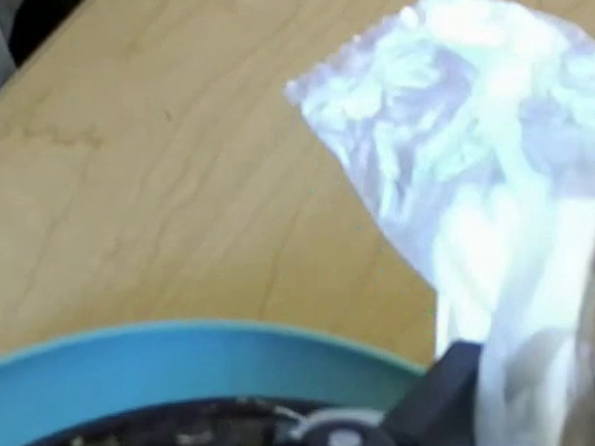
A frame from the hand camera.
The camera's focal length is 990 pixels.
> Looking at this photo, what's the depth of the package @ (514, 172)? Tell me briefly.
The camera depth at the package @ (514, 172) is 16.5cm.
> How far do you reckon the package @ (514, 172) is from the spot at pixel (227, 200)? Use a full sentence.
A straight line from the package @ (514, 172) to the spot at pixel (227, 200) would be 13.3cm long.
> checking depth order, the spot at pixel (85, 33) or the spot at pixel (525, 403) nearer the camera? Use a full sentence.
Measured from the camera, the closer of the spot at pixel (85, 33) and the spot at pixel (525, 403) is the spot at pixel (525, 403).
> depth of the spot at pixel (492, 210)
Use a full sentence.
The distance from the camera to the spot at pixel (492, 210) is 16.6cm.
